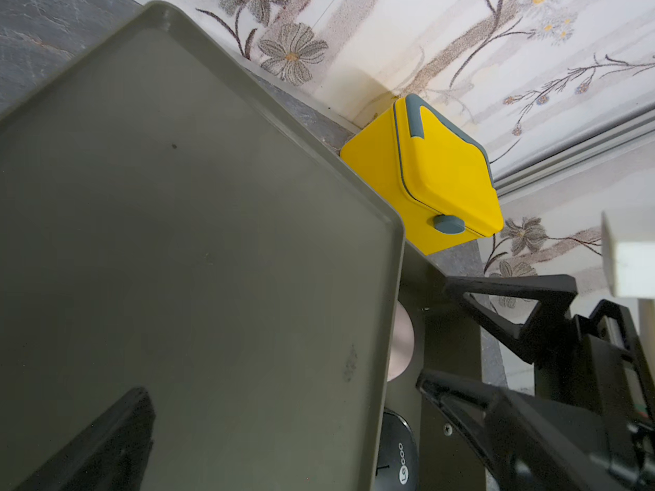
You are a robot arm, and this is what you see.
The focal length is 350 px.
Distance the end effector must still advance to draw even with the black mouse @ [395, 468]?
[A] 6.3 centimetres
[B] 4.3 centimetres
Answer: [A] 6.3 centimetres
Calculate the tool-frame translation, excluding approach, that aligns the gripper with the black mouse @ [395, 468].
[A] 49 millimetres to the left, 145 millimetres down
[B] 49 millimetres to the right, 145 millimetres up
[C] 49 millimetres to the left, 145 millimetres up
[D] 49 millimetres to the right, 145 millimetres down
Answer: [D] 49 millimetres to the right, 145 millimetres down
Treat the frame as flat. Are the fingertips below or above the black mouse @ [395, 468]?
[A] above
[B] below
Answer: [A] above
